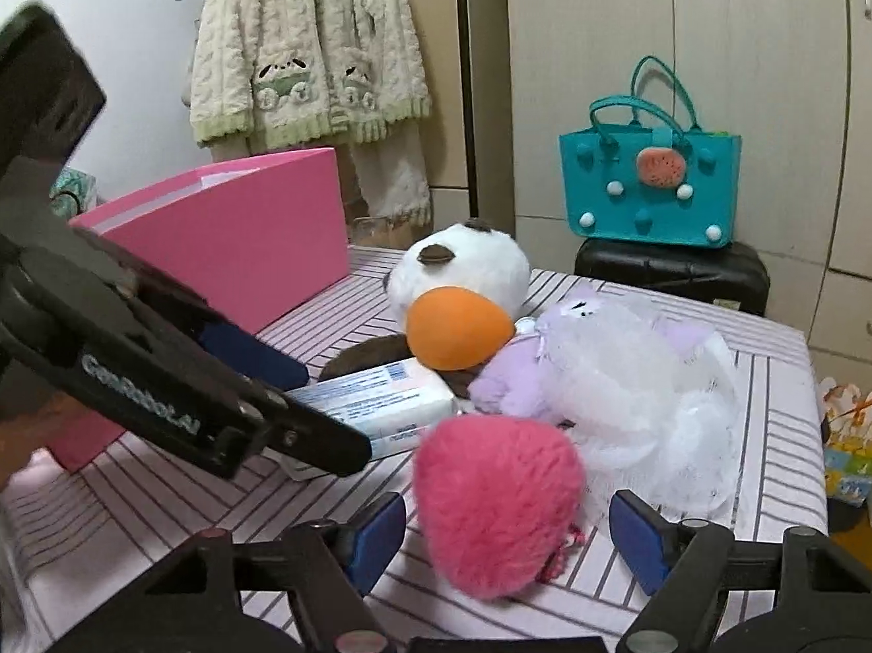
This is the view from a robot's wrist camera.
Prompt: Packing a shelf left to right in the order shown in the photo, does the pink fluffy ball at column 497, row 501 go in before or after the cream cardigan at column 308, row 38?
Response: After

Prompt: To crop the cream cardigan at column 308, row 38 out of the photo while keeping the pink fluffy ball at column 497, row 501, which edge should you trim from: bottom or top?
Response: Top

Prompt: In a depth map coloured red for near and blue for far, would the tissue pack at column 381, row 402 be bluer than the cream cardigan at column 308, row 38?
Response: No

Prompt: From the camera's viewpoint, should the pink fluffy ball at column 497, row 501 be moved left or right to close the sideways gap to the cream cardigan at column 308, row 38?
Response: Left

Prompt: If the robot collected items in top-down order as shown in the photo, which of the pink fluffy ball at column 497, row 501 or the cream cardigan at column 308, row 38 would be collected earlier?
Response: The cream cardigan

